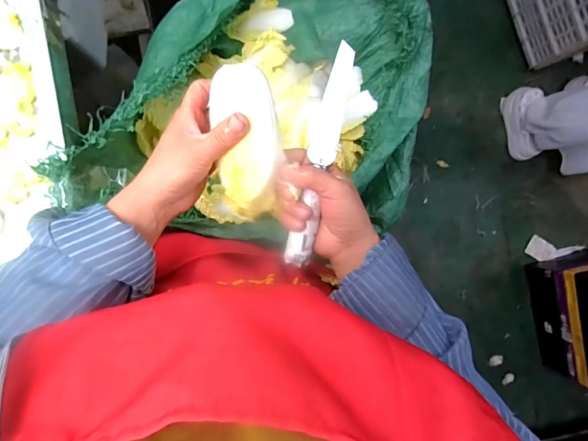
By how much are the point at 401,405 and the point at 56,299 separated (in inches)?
9.82

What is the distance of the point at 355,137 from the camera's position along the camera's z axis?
590mm

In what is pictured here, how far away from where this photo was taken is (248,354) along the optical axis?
0.166 m

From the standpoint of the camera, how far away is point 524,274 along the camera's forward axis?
1.231 m

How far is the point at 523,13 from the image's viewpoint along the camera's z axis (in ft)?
3.595

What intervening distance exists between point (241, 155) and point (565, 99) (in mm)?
1122

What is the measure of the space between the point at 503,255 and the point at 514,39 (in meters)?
0.728

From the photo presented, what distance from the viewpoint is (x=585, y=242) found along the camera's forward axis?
119.4 cm

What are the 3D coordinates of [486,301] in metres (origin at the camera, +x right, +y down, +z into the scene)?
(0.688, 0.290, 1.253)

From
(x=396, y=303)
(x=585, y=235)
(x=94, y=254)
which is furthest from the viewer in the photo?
(x=585, y=235)

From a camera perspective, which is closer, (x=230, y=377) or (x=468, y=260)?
(x=230, y=377)

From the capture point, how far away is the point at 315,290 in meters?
0.238

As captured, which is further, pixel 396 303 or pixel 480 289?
pixel 480 289

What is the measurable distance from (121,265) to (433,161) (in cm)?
113.0

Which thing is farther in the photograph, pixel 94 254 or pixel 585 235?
pixel 585 235

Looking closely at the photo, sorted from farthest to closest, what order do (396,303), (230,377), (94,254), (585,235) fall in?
(585,235) → (396,303) → (94,254) → (230,377)

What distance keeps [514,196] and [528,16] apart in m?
0.566

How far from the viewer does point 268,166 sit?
316 millimetres

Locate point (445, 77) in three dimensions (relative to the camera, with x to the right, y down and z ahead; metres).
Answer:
(0.492, -0.468, 1.145)

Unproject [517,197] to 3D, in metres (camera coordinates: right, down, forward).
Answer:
(0.776, -0.080, 1.221)

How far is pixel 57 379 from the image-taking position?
0.168 metres

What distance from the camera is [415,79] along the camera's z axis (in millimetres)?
520

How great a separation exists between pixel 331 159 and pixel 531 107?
1073mm
